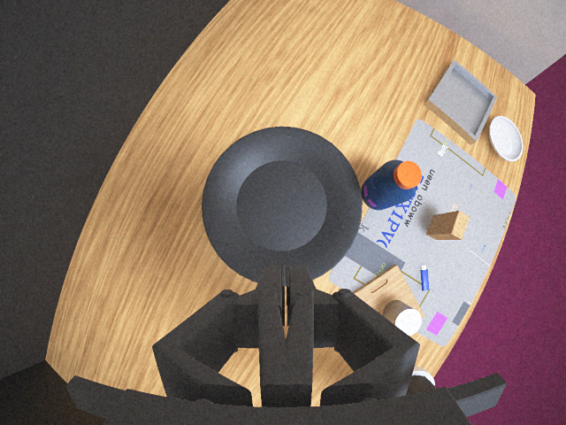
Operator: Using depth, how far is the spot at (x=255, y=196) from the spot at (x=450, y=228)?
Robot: Roughly 28.6 cm.
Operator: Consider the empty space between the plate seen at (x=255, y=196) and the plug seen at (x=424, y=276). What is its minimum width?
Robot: Roughly 12.2 cm.
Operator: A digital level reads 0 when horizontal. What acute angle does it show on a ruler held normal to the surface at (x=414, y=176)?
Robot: Roughly 90°.
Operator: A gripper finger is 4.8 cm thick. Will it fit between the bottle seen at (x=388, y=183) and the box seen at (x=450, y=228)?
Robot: Yes.
